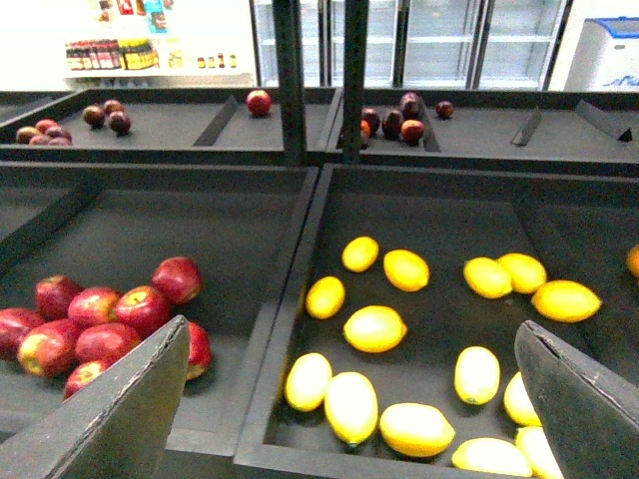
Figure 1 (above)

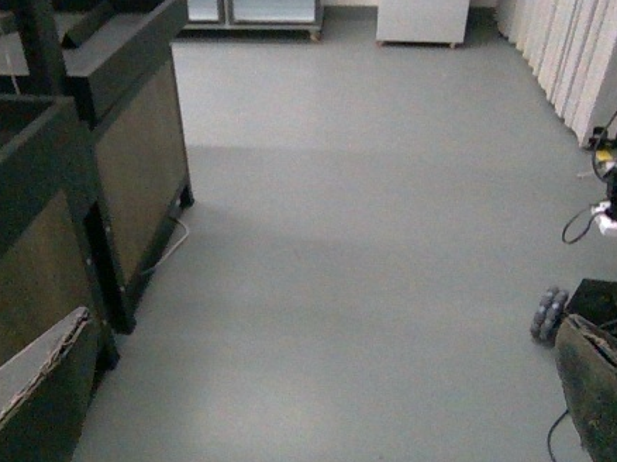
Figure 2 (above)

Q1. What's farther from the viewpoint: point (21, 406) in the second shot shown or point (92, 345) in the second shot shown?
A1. Farther: point (92, 345) in the second shot shown

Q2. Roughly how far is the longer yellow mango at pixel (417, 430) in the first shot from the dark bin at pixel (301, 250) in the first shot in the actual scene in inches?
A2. Around 13 inches.

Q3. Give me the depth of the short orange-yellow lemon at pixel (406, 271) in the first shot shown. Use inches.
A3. I'd say 27 inches.

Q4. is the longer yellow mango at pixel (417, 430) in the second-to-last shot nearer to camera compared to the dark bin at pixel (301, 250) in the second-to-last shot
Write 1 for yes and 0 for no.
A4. 1

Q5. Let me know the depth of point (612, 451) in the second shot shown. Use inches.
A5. The depth is 4 inches.

